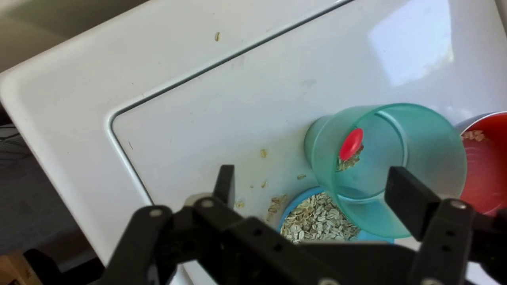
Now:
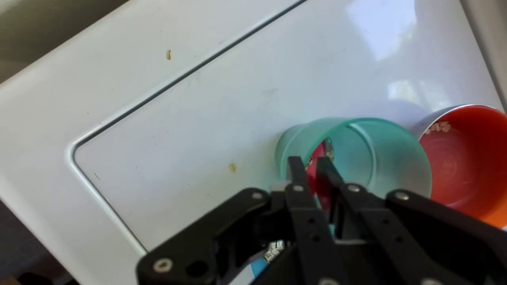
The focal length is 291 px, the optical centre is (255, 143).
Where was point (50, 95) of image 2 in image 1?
[100, 62]
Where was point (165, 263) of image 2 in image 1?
on the gripper
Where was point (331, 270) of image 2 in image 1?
on the gripper
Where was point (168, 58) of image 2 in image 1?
[216, 40]
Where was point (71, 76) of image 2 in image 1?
[122, 46]
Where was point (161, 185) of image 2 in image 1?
[191, 162]
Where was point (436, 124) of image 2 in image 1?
[470, 132]
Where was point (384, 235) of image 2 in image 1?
on the gripper
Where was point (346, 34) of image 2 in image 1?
[387, 36]
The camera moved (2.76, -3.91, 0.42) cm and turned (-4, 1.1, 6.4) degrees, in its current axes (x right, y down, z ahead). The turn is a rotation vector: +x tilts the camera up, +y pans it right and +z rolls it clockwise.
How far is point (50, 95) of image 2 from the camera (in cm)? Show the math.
Match in image 1: (100, 62)
Lens distortion: small
Without the rotation = (100, 62) rotated by (4, -1.1, -6.4) degrees = (80, 58)
Shift in y = 58 − 95 = -37 px
Pixels from centre = 58 − 143 = -85 px
Depth = (focal length × move down − pixels from centre × move ahead) ÷ shift = (291 × (-3.91) − (-85) × 0.42) ÷ (-37) = (-1137.81 − (-35.7)) ÷ (-37) = -1102.11 ÷ (-37) = 29.8 cm
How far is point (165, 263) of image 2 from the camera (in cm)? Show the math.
Match in image 1: it moves with the camera, so can't triangulate
Estimated depth ≈ 8.4 cm
